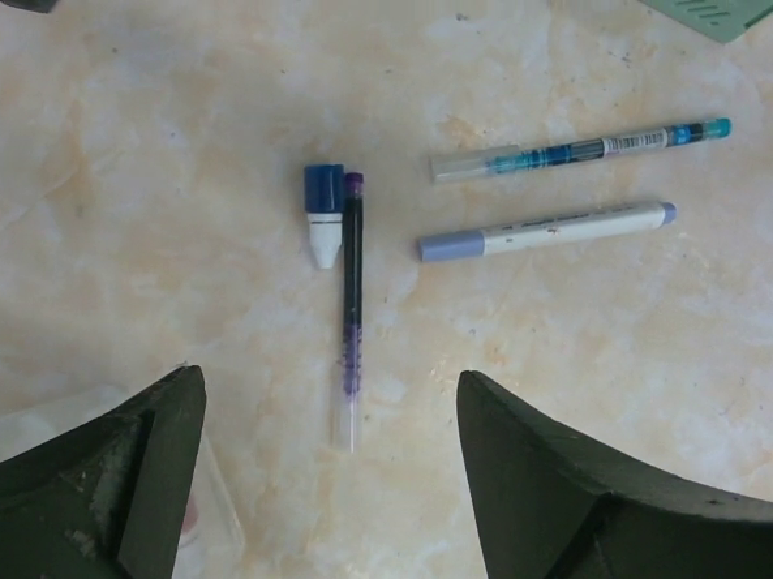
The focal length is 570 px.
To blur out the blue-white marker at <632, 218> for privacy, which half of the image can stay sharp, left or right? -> left
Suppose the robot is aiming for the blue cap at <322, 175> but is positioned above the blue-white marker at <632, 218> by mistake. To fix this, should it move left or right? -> left
